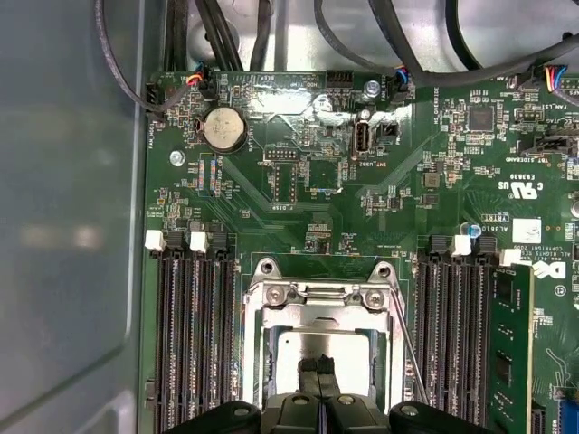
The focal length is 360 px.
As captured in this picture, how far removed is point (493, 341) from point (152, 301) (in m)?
0.160

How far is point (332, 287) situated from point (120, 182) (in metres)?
0.108

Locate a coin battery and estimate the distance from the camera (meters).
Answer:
(223, 129), 0.170 meters

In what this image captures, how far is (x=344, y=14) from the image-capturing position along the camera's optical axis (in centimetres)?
18.7

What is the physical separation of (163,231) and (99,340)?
56 millimetres

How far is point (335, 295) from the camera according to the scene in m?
0.166

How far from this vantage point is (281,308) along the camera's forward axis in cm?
16.8

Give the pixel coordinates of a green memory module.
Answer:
(511, 347)

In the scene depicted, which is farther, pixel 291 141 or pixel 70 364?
pixel 291 141

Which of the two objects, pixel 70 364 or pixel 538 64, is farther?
pixel 538 64

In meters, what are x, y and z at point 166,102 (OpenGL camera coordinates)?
(-0.055, 0.055, -0.163)

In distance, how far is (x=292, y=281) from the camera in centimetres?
16.8

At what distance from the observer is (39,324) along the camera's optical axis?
0.375ft

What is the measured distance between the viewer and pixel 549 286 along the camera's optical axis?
0.167m

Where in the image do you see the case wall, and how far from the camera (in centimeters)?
(63,227), 12.5 centimeters

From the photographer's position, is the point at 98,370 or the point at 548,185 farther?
the point at 548,185

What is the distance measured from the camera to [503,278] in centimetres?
15.3

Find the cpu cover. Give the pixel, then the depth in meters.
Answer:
[317,297], 0.166 meters

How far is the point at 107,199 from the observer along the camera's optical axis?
0.151 m

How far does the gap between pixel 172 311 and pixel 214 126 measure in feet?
0.303

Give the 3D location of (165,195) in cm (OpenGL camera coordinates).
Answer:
(-6.1, 1.3, -17.8)
